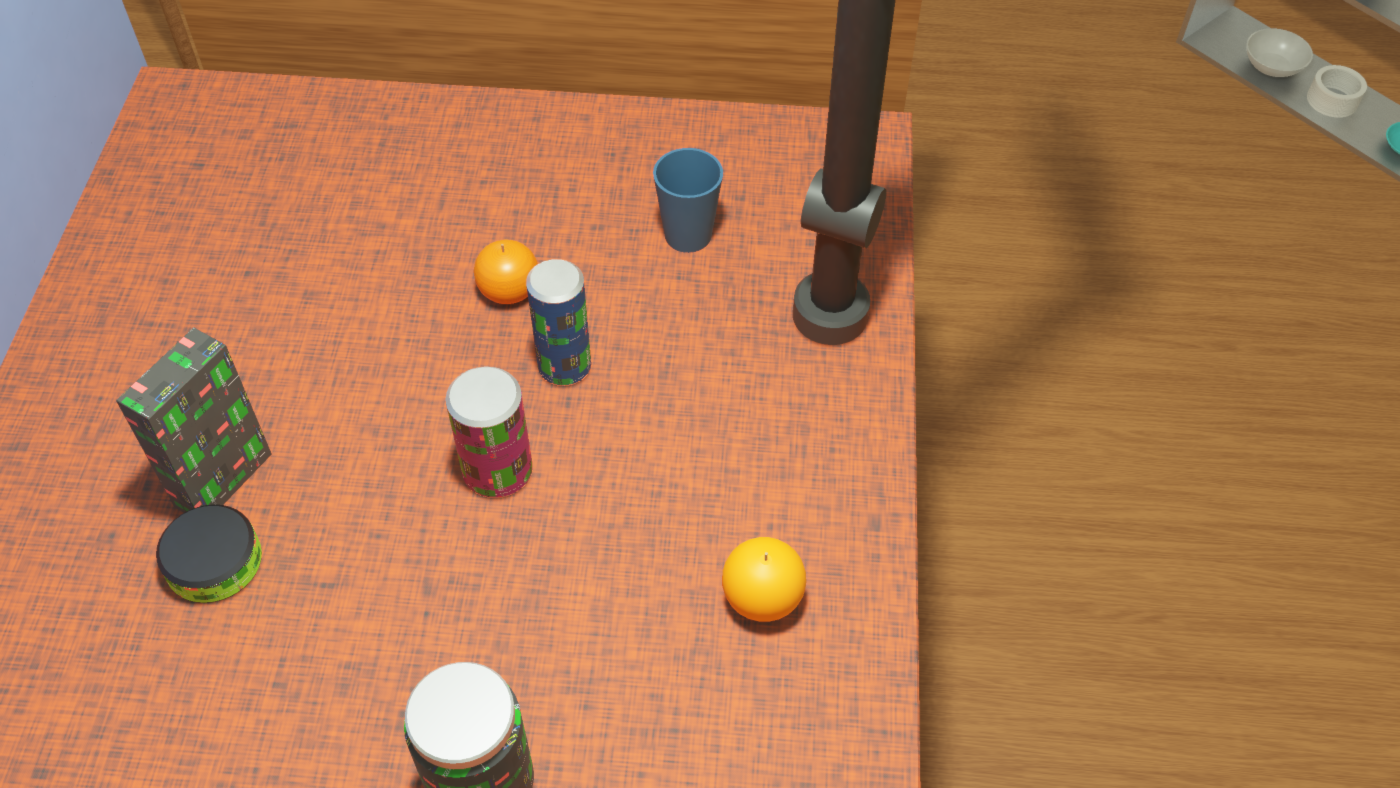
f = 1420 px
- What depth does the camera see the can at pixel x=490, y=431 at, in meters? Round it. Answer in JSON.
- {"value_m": 1.2}
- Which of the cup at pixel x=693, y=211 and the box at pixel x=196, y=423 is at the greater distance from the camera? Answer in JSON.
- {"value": "cup"}
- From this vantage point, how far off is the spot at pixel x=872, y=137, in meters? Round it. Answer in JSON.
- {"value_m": 1.2}
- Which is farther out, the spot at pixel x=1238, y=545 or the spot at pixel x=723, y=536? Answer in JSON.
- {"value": "spot at pixel x=1238, y=545"}
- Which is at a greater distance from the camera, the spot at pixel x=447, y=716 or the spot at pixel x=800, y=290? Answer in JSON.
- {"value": "spot at pixel x=800, y=290"}
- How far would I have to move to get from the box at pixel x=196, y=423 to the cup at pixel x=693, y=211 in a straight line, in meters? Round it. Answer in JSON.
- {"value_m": 0.5}
